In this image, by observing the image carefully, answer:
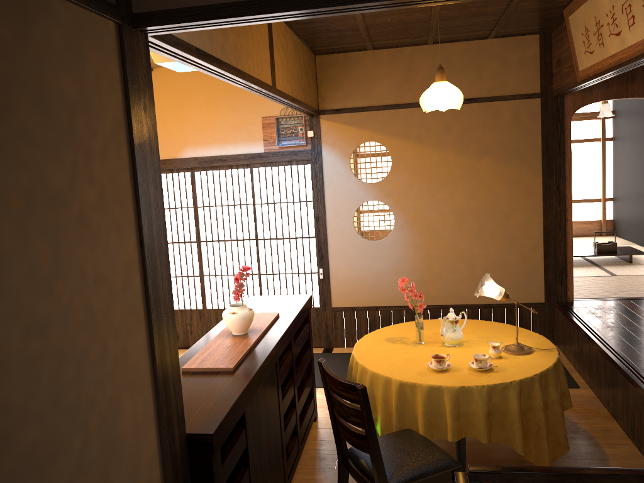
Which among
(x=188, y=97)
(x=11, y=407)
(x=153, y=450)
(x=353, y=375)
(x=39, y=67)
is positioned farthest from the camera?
(x=188, y=97)

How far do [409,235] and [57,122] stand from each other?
14.8 ft

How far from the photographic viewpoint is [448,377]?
10.5 feet

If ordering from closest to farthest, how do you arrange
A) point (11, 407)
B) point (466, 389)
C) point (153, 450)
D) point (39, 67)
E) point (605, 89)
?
point (11, 407) → point (39, 67) → point (153, 450) → point (466, 389) → point (605, 89)

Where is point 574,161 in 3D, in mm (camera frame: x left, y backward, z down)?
(-6005, -13258, -1508)

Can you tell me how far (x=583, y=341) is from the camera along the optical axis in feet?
15.3

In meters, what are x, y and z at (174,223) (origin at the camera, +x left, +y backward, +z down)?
(2.20, -8.30, -0.03)

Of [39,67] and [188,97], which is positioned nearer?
[39,67]

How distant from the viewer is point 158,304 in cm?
194

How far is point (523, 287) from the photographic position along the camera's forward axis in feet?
18.2

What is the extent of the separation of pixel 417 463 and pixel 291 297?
1.75 metres

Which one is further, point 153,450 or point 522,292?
point 522,292

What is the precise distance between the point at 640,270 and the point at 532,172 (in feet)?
7.86

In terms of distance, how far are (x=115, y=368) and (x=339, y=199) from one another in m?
4.20

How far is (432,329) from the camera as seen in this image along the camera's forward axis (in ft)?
13.5

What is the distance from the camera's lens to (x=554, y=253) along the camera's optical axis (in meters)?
5.47

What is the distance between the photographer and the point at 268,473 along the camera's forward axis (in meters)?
2.91

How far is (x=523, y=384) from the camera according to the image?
311 centimetres

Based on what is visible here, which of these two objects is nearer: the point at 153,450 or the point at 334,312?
the point at 153,450

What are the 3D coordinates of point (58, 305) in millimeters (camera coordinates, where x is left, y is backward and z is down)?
(672, -1420, 204)

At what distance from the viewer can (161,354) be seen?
195 centimetres

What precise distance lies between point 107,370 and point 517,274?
4.69 metres

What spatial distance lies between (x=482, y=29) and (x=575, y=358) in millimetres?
3034
